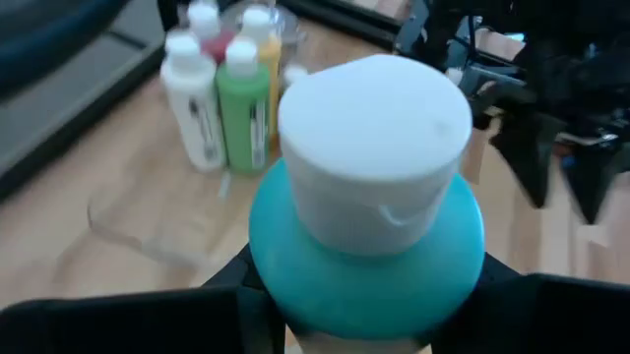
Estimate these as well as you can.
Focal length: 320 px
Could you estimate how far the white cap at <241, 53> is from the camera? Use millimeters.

It's 273 millimeters away.

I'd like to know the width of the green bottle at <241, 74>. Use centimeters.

Something like 4.5 centimeters.

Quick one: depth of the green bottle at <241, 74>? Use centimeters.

About 28.5 centimeters.

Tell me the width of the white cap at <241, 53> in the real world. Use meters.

Roughly 0.027 meters.

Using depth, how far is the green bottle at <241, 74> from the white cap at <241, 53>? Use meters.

That's roughly 0.019 meters.

